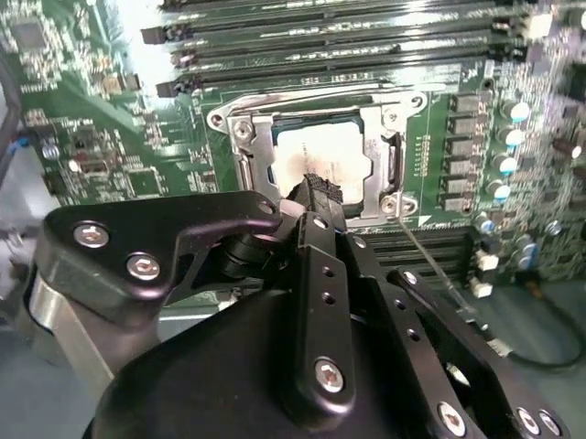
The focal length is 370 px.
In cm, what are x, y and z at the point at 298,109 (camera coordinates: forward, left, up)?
(16.8, -0.3, 5.0)

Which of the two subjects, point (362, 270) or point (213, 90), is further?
point (213, 90)

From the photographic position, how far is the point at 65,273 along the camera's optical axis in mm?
63

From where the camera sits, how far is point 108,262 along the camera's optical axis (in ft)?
0.214

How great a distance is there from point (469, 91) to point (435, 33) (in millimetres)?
32

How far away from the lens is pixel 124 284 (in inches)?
2.48

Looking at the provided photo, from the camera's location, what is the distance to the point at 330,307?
0.079 meters

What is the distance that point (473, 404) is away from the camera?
0.090 meters

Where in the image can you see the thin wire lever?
(438, 270)

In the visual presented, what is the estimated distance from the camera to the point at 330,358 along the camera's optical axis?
65mm

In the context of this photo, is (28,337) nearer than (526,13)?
Yes

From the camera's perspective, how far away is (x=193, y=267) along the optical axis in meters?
0.097

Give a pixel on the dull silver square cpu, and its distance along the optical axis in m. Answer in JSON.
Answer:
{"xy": [330, 154], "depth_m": 0.173}

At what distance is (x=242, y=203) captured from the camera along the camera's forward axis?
0.107 metres

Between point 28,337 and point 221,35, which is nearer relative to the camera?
point 28,337

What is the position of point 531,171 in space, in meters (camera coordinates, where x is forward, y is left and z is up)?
(0.185, -0.123, 0.024)

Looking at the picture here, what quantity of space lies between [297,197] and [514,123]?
111 mm

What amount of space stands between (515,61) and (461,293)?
133 millimetres

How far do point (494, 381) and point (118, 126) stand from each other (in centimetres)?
18.1

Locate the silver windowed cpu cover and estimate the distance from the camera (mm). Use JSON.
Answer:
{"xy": [375, 123], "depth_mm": 166}
